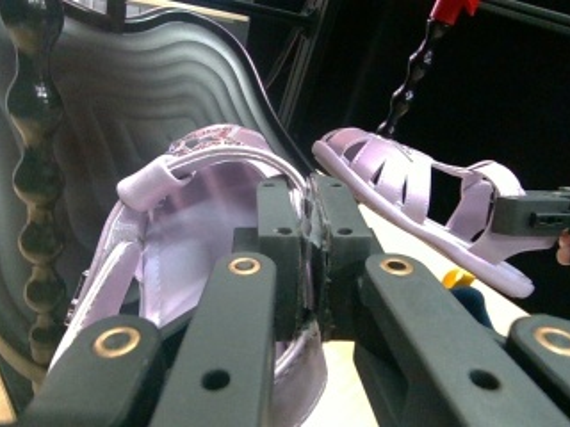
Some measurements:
Report the depth value at the point at 191,210. (Unit: centimeters) Answer in a sentence. Answer: The picture puts the point at 191,210 at a depth of 13.8 cm.
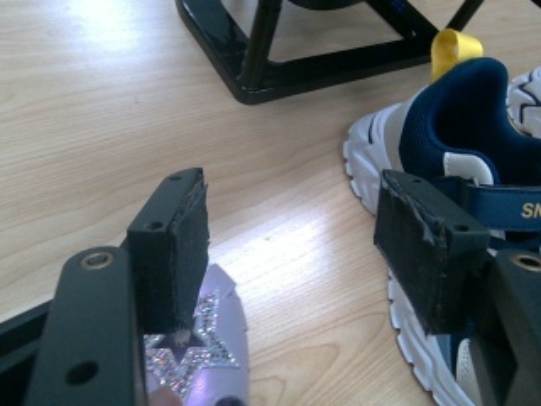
Report the depth value at the point at 350,49. (Unit: centimeters) Answer in a sentence. Answer: The picture puts the point at 350,49 at a depth of 34.4 cm.
